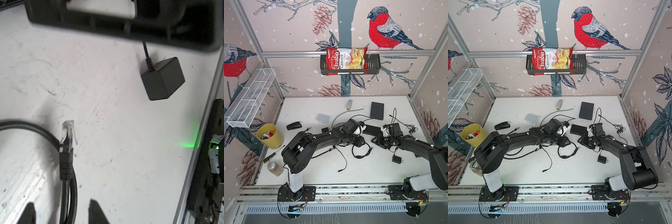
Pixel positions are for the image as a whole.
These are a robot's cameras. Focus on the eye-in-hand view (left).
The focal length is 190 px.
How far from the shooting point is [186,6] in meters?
0.078

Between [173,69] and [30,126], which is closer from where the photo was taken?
[30,126]

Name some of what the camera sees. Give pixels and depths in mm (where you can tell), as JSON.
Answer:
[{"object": "black cable", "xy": [65, 192]}, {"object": "plug", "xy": [68, 134], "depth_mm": 152}]

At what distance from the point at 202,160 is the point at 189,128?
4.8 centimetres

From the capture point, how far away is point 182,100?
1.079ft

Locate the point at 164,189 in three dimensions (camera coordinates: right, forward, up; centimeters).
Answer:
(6.1, 27.6, -9.0)

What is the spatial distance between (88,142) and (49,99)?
2.25 inches

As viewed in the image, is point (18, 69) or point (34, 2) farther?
point (18, 69)

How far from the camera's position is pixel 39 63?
15.9 centimetres

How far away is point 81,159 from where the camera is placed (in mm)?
184

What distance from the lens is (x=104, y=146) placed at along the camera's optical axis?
0.207 metres

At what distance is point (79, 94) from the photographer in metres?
0.188

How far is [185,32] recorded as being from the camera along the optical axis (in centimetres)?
8.2

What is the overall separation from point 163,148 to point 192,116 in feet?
0.313

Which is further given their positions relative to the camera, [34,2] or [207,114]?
[207,114]

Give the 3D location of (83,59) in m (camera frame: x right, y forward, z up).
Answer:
(-0.030, 0.195, 0.051)

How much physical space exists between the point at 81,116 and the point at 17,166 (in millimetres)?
74

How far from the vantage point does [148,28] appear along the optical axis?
8.3cm
